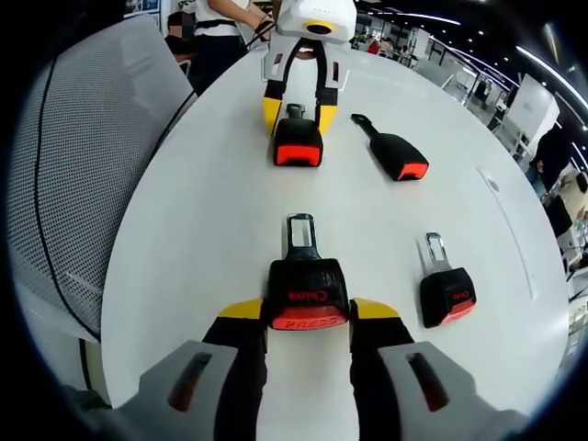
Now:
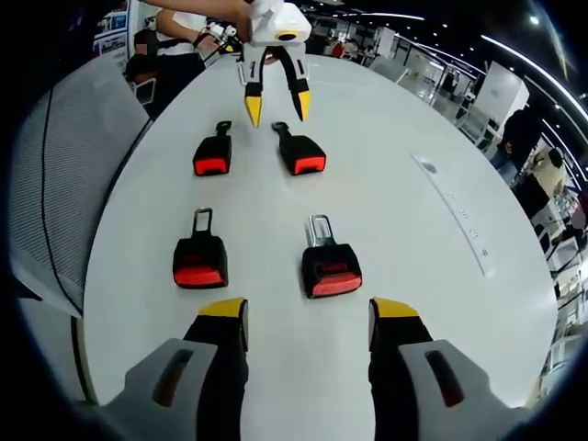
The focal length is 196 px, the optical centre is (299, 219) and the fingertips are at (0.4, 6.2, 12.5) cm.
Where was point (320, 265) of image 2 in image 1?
[450, 293]
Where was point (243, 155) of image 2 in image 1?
[329, 148]
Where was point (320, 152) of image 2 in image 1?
[421, 158]
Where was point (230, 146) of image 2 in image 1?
[317, 133]
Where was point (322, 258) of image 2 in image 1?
[451, 285]
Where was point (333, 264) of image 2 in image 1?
[460, 292]
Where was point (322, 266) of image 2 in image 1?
[452, 294]
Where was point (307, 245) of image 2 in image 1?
[423, 267]
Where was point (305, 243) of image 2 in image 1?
[419, 263]
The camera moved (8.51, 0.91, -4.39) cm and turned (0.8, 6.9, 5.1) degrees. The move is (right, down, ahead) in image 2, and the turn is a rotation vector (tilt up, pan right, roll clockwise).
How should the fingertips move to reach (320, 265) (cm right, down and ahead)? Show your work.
In image 1: (450, 293)
Lens distortion: too large to triangulate
Depth ~ 16.1 cm
Right of the camera = (x - centre x) * depth / focal length = (320 - 299) * 16.1 / 196 = 1.7 cm
Down from the camera = (y - centre y) * depth / focal length = (265 - 219) * 16.1 / 196 = 3.8 cm
From the fingertips = (right, down, depth) - fingertips = (1.7, 3.8, 16.1) - (0.4, 6.2, 12.5) = (1.3, -2.4, 3.6) cm
Between the fingers? no
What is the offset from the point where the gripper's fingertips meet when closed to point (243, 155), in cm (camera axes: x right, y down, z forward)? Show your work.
In image 1: (329, 148)
Lens distortion: too large to triangulate
Depth ~ 27.6 cm
Right of the camera ~ -8.5 cm
Down from the camera ~ -9.6 cm
From the fingertips = (right, down, depth) - fingertips = (-8.5, -9.6, 27.6) - (0.4, 6.2, 12.5) = (-8.9, -15.8, 15.1) cm
Between the fingers? no
